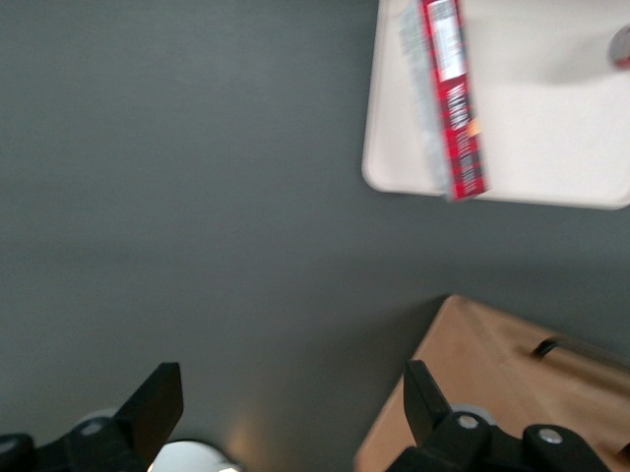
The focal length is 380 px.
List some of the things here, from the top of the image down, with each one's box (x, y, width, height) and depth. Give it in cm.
white tray: [363, 0, 267, 209]; 48.3 cm
red box: [402, 0, 85, 201]; 36.8 cm

